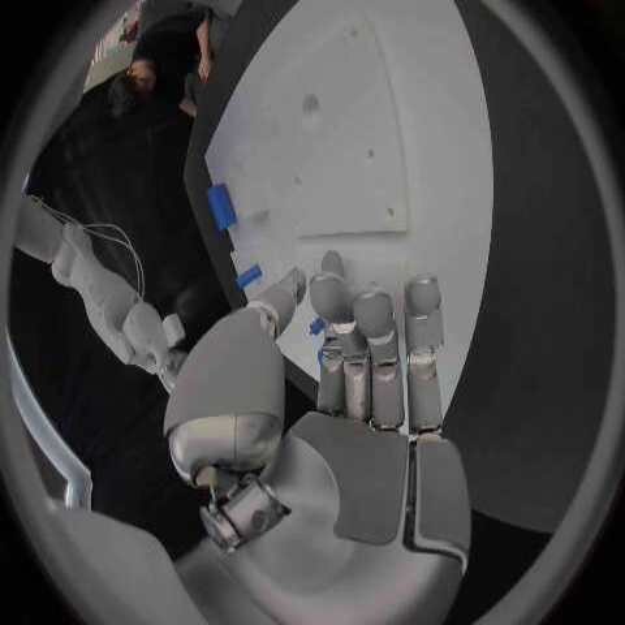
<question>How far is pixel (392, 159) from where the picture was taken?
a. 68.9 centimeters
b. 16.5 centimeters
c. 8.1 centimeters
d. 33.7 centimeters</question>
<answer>c</answer>
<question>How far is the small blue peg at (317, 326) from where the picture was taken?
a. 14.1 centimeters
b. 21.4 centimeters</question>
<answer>b</answer>
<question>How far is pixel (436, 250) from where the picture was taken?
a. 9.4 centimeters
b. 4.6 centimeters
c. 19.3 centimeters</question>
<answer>a</answer>
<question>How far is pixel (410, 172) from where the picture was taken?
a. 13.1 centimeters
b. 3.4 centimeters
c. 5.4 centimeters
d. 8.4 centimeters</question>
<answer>d</answer>
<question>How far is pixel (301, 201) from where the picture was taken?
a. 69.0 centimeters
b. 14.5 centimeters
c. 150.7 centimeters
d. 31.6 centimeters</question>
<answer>b</answer>
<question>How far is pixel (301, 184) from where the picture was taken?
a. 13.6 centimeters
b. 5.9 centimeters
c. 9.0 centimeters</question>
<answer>a</answer>
